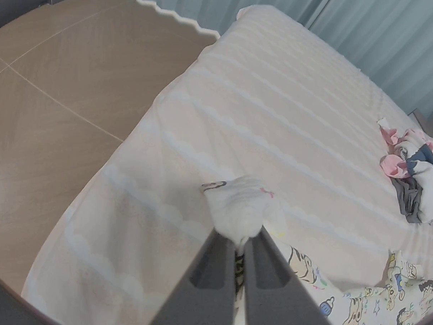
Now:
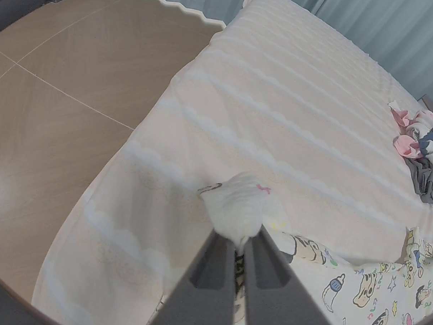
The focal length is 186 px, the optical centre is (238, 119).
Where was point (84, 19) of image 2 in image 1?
[78, 23]
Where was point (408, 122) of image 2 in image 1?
[396, 140]
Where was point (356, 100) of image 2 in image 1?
[344, 120]
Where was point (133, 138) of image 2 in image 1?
[112, 162]
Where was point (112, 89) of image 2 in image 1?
[101, 97]
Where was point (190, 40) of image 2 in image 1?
[183, 49]
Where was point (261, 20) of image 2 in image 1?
[252, 35]
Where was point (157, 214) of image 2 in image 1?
[132, 240]
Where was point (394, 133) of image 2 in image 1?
[382, 152]
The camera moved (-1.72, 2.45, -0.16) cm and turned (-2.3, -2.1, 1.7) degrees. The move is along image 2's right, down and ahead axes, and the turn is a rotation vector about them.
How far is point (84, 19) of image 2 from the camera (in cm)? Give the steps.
In image 1: (78, 23)
Lens distortion: too large to triangulate
Depth by eye ≈ 82.8 cm
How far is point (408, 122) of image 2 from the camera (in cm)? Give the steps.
In image 1: (396, 140)
Lens distortion: too large to triangulate
Depth by eye ≈ 47.5 cm
